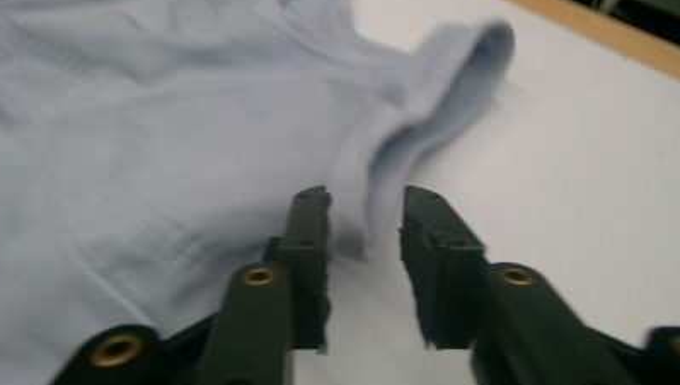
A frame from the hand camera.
Query: Camera distance of pixel 648,268 in m? Use a full sentence.
Result: Measured from the camera, pixel 648,268 is 0.188 m away.
Query: Which one's further back, pixel 265,278 or pixel 348,114? Use a full sentence.
Result: Of pixel 265,278 and pixel 348,114, the more distant from the viewpoint is pixel 348,114.
Query: What depth would a depth sensor at the camera report for pixel 79,57 in m? Use a full sentence.
Result: Seen from the camera, pixel 79,57 lies at a depth of 0.240 m.
Query: Can you tell how far pixel 97,79 is from the camera in m? Use a full sentence.
Result: The distance between the lens and pixel 97,79 is 0.233 m.
Query: Report the depth value at pixel 599,309. (in m) Use a full sentence.
Result: Pixel 599,309 is at a depth of 0.174 m.
Query: how far away is pixel 256,140 from the camera in this shot
(in m) Use a full sentence.
Result: As far as I can tell, pixel 256,140 is 0.212 m from the camera.
Query: Give the 3D distance separating pixel 265,278 and pixel 599,309. (in m) Use a full sentence.
Result: From pixel 265,278 to pixel 599,309 it is 0.174 m.
Query: In three-dimensional space, how far apart are pixel 648,268 and pixel 79,57 in m? Use a full sentence.
Result: A string stretched from pixel 648,268 to pixel 79,57 would measure 0.355 m.
